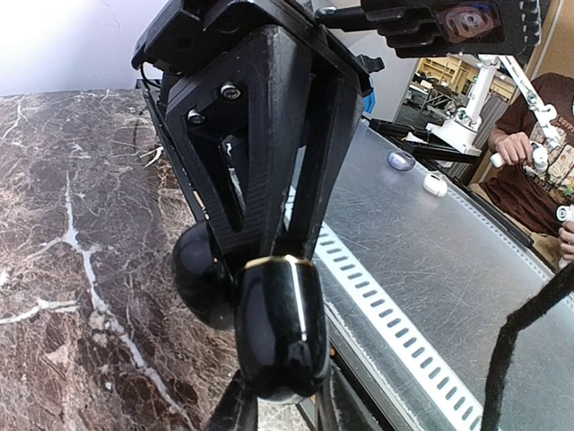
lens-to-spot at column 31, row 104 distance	370 mm
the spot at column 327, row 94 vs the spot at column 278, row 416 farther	The spot at column 278, row 416
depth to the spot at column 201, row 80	105 mm
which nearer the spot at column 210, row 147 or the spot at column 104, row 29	The spot at column 210, row 147
